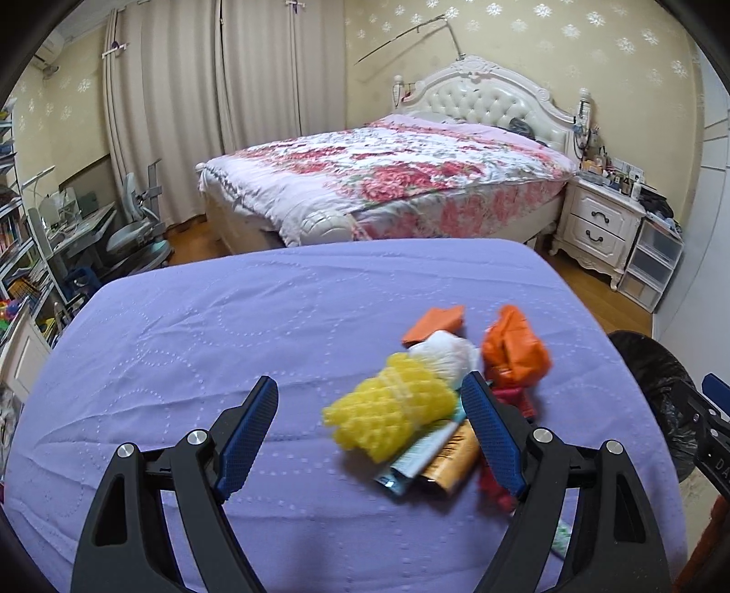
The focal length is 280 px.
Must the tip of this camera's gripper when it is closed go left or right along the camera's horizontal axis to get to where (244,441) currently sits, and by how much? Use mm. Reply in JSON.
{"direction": "left", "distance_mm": 40}

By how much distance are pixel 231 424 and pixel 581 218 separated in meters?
1.86

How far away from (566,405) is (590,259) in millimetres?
1718

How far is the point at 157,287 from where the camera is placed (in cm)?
32.7

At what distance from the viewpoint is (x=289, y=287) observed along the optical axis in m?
0.30

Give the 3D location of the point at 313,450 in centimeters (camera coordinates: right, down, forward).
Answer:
(-3.6, 9.4, 16.4)

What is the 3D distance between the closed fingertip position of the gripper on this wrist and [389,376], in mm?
27

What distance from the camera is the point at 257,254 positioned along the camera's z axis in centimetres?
37.0

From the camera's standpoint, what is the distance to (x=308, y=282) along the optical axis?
1.012 feet

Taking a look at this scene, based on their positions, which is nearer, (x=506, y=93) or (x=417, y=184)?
(x=417, y=184)

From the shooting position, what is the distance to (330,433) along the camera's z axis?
174 millimetres

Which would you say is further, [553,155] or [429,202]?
[553,155]

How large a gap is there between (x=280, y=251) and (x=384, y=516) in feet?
1.11

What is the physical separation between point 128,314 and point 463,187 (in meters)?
0.79

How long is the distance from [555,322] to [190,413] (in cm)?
34.6

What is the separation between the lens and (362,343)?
0.24 metres

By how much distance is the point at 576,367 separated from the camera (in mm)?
194

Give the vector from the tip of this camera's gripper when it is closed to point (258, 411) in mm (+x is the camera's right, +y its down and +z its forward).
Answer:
(-40, 4, -38)

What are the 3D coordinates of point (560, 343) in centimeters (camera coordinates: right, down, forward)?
(18.0, 3.5, 21.7)

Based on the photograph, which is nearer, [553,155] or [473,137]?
[553,155]

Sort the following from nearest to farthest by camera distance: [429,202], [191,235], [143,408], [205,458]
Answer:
[205,458]
[143,408]
[429,202]
[191,235]

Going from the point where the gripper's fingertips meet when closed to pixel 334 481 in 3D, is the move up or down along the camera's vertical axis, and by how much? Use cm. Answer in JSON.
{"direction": "down", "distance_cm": 7.2}

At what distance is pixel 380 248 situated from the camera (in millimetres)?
358

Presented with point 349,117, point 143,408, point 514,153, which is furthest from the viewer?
point 349,117

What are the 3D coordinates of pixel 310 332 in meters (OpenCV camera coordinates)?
(-0.052, 0.023, 0.249)

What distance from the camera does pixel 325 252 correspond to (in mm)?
357

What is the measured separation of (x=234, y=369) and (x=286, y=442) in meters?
0.09
